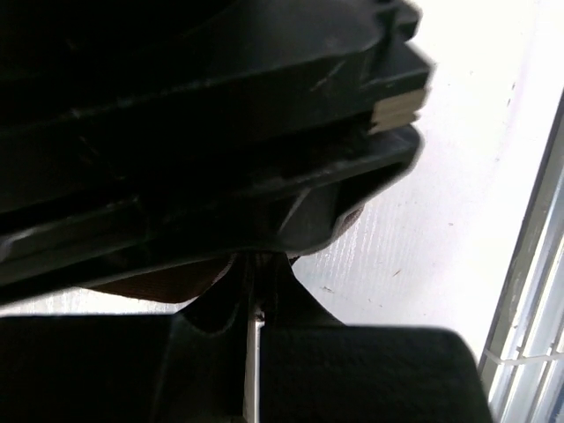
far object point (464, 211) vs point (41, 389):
Point (464, 211).
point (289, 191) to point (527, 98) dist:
18.0 cm.
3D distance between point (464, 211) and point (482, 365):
10.8 cm.
